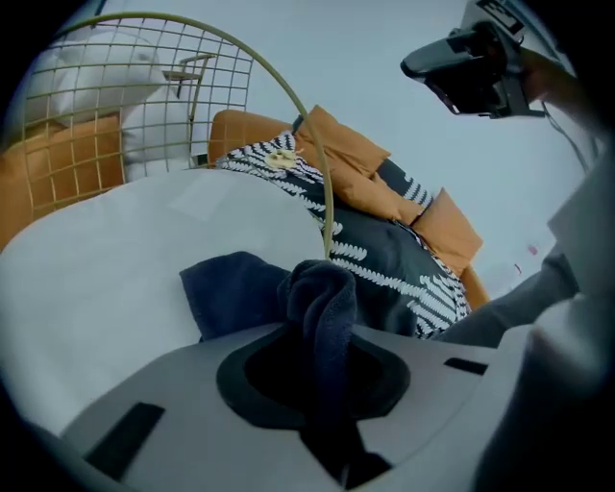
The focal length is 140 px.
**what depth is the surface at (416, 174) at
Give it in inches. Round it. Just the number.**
30

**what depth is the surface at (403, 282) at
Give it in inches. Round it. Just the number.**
19

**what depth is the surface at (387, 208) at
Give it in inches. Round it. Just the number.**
23

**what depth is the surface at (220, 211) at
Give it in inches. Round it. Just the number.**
7

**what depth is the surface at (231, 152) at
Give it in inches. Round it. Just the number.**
19

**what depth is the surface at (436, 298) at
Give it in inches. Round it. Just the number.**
20

